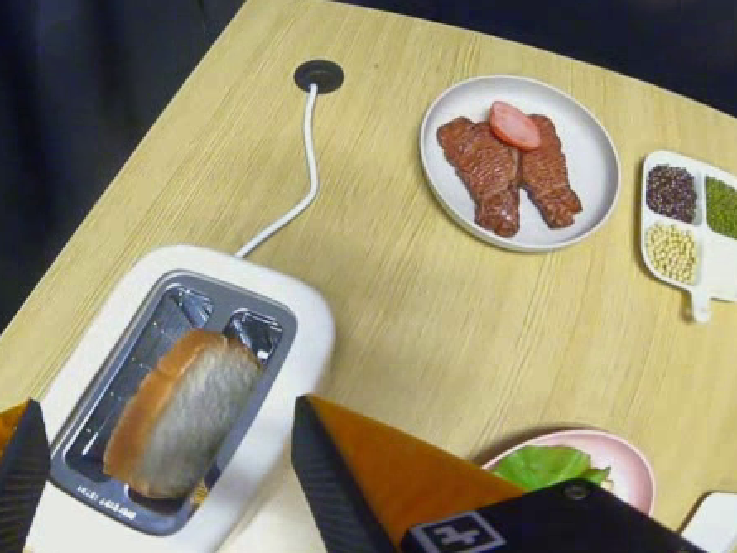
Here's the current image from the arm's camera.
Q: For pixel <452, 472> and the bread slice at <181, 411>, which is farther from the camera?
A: bread slice at <181, 411>
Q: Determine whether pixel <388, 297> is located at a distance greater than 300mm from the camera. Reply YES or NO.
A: YES
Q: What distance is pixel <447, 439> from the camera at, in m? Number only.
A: 0.410
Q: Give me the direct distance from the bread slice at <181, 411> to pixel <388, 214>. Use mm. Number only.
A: 330
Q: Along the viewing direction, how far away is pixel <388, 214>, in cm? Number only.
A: 49.3
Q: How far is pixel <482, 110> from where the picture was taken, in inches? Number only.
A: 20.9
